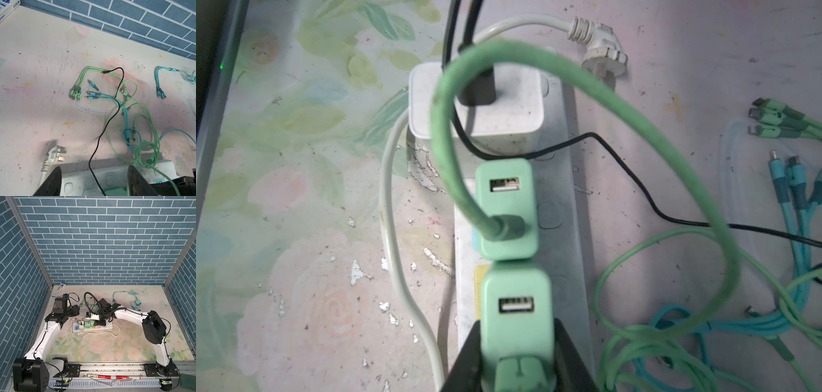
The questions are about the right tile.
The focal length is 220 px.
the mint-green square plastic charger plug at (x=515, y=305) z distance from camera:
75 mm.
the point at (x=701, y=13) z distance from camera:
198 mm.
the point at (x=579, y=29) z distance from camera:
167 mm.
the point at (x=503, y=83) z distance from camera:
90 mm.
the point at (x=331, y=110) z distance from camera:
180 mm.
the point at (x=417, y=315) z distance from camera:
152 mm.
